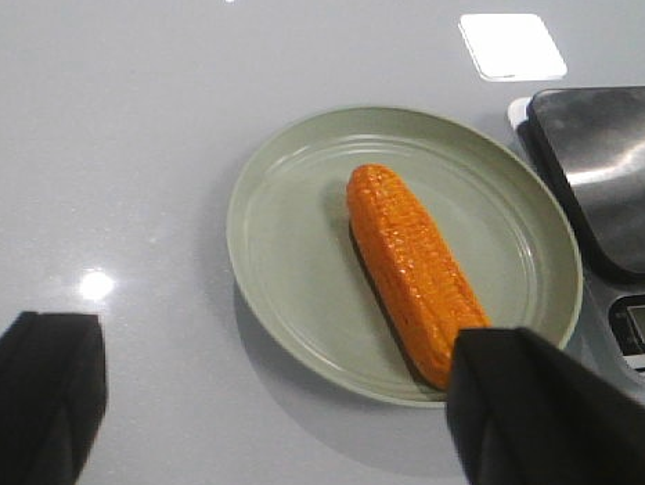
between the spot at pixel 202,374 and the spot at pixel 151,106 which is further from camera the spot at pixel 151,106
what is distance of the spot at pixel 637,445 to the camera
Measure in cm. 7.8 cm
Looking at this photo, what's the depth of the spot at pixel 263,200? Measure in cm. 39.0 cm
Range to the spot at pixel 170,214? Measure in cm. 39.3 cm
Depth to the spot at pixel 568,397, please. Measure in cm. 9.0 cm
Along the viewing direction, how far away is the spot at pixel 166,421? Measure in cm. 32.8 cm
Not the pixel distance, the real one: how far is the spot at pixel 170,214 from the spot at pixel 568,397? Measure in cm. 32.8 cm
